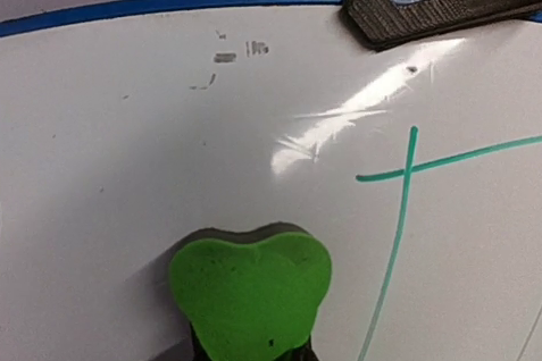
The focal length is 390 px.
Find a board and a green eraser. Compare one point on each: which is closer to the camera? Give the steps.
Board: at (72, 139), depth ≈ 10.8 cm
Green eraser: at (249, 290), depth ≈ 8.7 cm
Depths: 8.7 < 10.8
Closer: green eraser
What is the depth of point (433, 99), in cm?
11.0
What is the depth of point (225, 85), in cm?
10.9
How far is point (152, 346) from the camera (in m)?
0.104
